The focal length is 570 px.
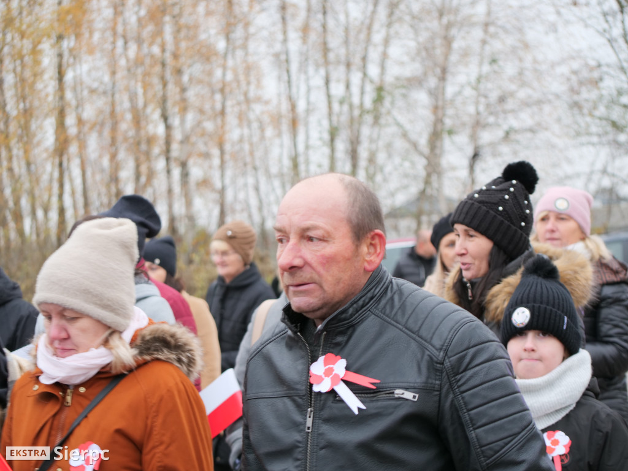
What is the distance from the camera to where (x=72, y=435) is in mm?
2170

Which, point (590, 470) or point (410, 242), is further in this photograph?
point (410, 242)

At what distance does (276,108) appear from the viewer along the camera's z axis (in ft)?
57.0

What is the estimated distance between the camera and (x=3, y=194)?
816 cm

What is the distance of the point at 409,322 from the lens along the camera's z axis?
1662mm

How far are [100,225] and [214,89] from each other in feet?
43.0

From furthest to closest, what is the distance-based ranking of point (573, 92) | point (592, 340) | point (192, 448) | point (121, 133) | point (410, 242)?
point (121, 133) → point (410, 242) → point (573, 92) → point (592, 340) → point (192, 448)

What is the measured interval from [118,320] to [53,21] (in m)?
7.35

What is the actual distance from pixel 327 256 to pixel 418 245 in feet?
20.0

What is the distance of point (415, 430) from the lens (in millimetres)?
1539

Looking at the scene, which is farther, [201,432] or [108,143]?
[108,143]

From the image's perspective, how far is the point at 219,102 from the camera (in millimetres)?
15219

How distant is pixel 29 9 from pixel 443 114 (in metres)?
9.17

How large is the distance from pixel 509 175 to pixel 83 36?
33.4ft

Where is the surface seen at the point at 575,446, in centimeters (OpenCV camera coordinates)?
(106, 85, 229)

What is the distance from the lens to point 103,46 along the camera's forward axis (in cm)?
1292

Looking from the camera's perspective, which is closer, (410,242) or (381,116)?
(410,242)

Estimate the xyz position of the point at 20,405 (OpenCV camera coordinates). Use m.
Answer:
(-1.21, 0.70, 2.34)

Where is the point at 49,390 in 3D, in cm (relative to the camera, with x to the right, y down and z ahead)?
(-105, 61, 225)

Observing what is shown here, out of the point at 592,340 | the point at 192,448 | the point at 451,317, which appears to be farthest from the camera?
the point at 592,340

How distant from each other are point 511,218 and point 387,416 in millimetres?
1672

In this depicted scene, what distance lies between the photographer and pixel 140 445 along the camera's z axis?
2.19 m

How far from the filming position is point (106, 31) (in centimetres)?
1268
